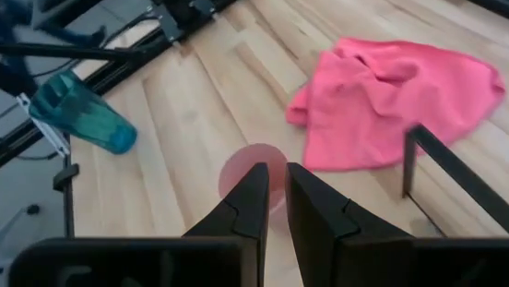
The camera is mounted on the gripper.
From the camera, how far is the teal cup (cm)?
around 45.5 centimeters
What width must the gripper clear to close on the teal cup (cm)?
around 7.7 centimeters
